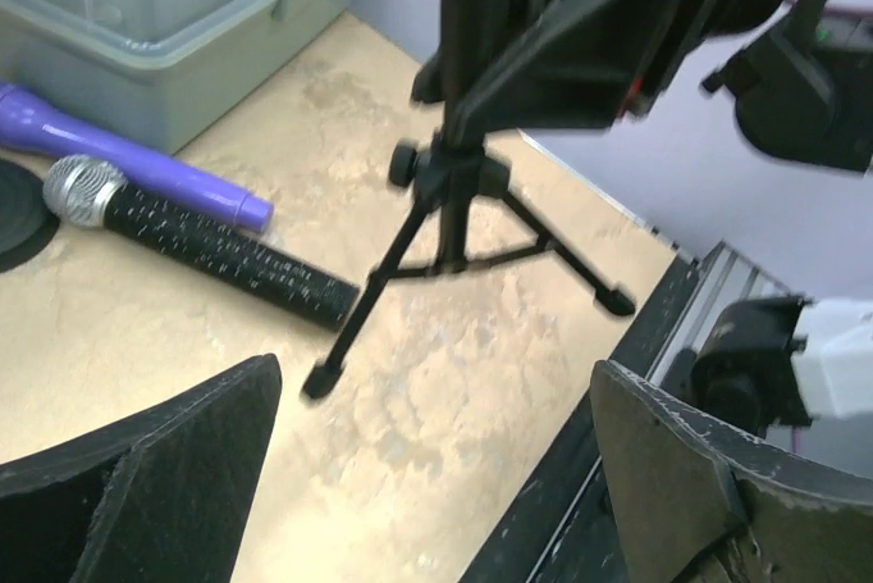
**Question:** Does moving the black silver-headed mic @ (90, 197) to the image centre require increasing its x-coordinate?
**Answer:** Yes.

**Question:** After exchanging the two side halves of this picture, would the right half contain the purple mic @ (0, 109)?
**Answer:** Yes.

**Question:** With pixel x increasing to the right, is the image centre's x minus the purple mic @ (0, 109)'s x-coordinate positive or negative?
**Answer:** Positive.

